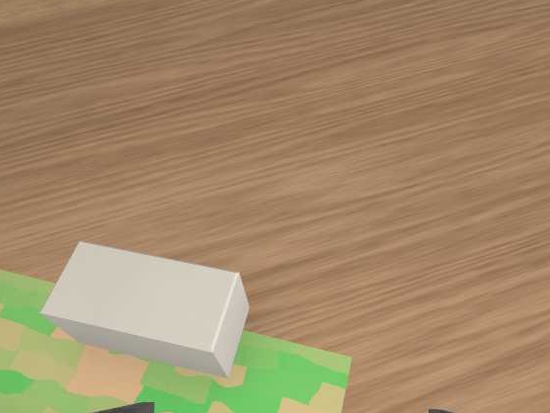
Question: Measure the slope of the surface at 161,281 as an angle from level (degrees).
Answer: 0°

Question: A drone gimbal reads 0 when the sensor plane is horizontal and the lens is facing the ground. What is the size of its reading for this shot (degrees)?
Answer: 35°

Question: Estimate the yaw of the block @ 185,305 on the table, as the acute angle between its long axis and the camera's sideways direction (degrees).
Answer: 14°

